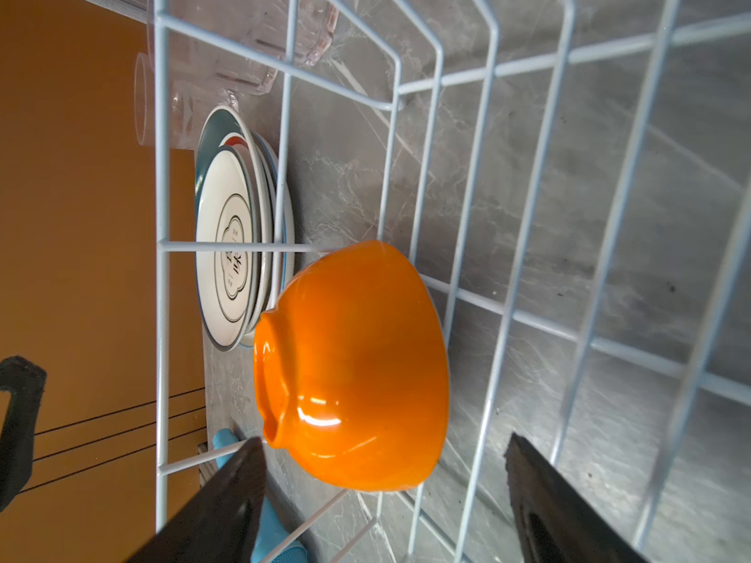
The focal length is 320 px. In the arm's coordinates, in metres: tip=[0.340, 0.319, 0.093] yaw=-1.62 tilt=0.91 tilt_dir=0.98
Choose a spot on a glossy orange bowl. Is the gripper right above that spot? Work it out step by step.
Glossy orange bowl: pixel (350, 348)
Where the gripper would land: (505, 383)
Gap right in the picture ≈ -0.024 m
Gap up in the picture ≈ 0.024 m
Picture right, in the arm's axes = (cos(yaw), sin(yaw)) = (cos(-1.62), sin(-1.62)) = (-0.049, -0.999)
Picture up, in the arm's axes = (-sin(yaw), cos(yaw)) = (0.999, -0.049)
Move = gap right × picture right + gap up × picture up = -0.024 × (-0.049, -0.999) + 0.024 × (0.999, -0.049) = (0.025, 0.023) m
New position = tip + move = (0.340, 0.319) + (0.025, 0.023) = (0.365, 0.342) m
Length of the move = √(0.025² + 0.023²) = 0.034 m
Lined up (within 0.02 m)? 0.034 ≥ 0.02, so no
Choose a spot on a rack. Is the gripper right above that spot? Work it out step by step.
Rack: pixel (747, 24)
Where the gripper would land: (505, 383)
Gap right in the picture ≈ 0.069 m
Gap up in the picture ≈ 0.116 m
Picture right, in the arm's axes = (cos(yaw), sin(yaw)) = (cos(-1.62), sin(-1.62)) = (-0.049, -0.999)
Picture up, in the arm's axes = (-sin(yaw), cos(yaw)) = (0.999, -0.049)
Move = gap right × picture right + gap up × picture up = 0.069 × (-0.049, -0.999) + 0.116 × (0.999, -0.049) = (0.113, -0.075) m
New position = tip + move = (0.340, 0.319) + (0.113, -0.075) = (0.453, 0.244) m
Length of the move = √(0.113² + (-0.075)²) = 0.136 m
Lined up (within 0.02 m)? 0.136 ≥ 0.02, so no
